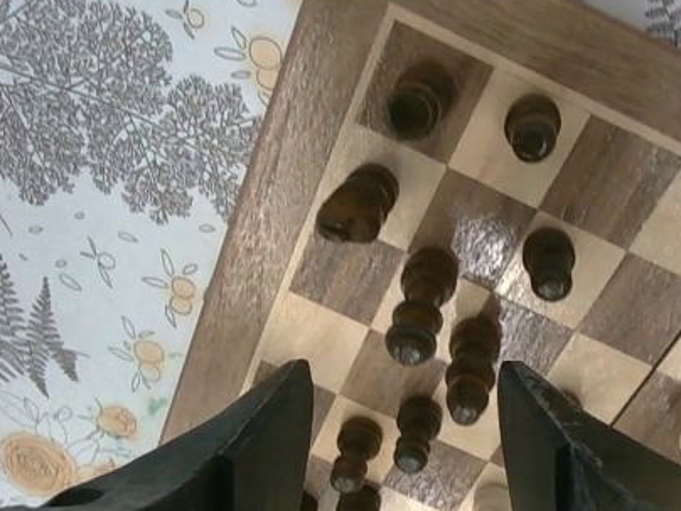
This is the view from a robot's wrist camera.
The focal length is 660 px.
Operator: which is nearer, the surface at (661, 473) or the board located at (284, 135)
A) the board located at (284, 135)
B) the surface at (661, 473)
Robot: B
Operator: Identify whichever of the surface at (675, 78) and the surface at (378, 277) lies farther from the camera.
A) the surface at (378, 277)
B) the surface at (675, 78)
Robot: A
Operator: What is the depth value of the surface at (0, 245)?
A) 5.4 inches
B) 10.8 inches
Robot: B
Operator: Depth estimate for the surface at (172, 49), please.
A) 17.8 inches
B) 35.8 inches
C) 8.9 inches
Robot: C
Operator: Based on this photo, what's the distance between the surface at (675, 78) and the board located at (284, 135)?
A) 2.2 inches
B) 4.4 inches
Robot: B
